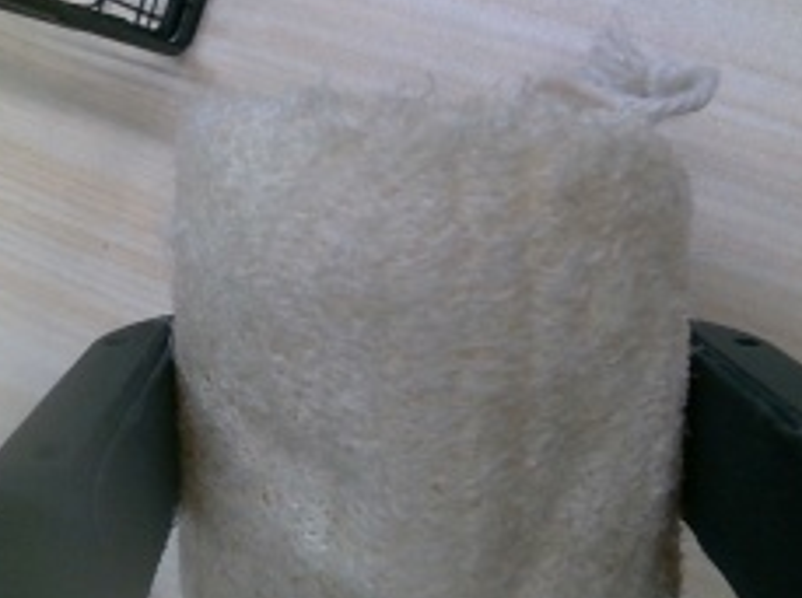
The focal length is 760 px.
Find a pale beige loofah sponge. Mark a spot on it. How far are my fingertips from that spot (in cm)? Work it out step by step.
Where the fingertips would meet: at (412, 365), depth ~ 11.2 cm
Pale beige loofah sponge: at (425, 218), depth ~ 7.2 cm
Ahead = object depth - fingertip depth = 7.2 - 11.2 = -4.0 cm
Right of the fingertips ~ -0.2 cm
Down from the fingertips ~ -1.6 cm
Total distance = sqrt(ahead**2 + right**2 + down**2) = sqrt((-4.0)**2 + (-0.2)**2 + (-1.6)**2) = 4.3 cm
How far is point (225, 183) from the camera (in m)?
0.077
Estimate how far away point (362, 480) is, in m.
0.077
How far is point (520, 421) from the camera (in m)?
0.075
